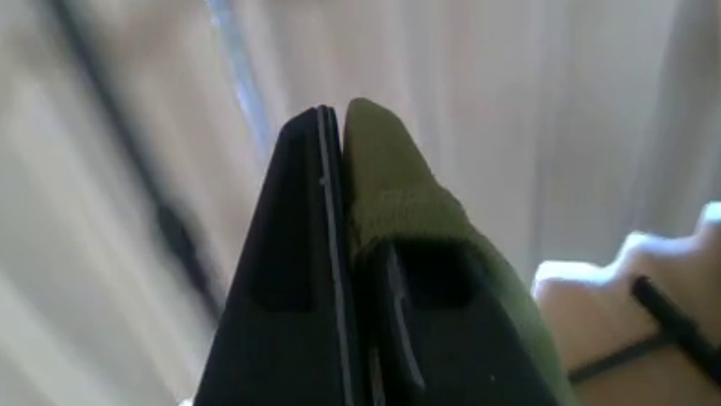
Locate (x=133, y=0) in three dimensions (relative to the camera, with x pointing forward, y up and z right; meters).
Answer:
(0.597, 0.215, -0.242)

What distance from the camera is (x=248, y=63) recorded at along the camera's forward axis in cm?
66.2

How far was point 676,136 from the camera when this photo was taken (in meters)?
1.080

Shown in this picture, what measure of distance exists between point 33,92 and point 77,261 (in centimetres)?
30.5

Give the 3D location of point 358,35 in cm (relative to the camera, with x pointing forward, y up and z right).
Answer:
(71.5, 20.3, -0.4)

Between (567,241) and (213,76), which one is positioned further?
(567,241)

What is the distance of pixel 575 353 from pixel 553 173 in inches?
15.05

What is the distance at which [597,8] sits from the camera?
834 mm

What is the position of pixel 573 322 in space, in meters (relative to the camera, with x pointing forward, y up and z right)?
(1.259, -0.232, 0.414)

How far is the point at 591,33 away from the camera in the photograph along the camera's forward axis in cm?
86.3

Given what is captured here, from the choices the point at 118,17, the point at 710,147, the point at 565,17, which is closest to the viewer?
the point at 118,17

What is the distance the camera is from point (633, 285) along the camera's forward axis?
1283 mm

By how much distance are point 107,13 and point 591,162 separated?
809mm

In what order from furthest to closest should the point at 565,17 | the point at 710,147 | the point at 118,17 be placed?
the point at 710,147
the point at 565,17
the point at 118,17

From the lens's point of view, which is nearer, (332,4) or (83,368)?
(332,4)

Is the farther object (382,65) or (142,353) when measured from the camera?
(142,353)

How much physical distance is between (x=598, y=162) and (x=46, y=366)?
976 mm

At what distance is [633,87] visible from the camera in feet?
3.123

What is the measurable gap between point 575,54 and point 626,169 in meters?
0.306

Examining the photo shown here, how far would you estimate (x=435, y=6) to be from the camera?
2.409 feet

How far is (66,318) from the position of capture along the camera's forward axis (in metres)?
0.857

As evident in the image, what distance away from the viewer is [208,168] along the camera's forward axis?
78.7 centimetres

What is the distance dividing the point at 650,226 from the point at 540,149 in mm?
450
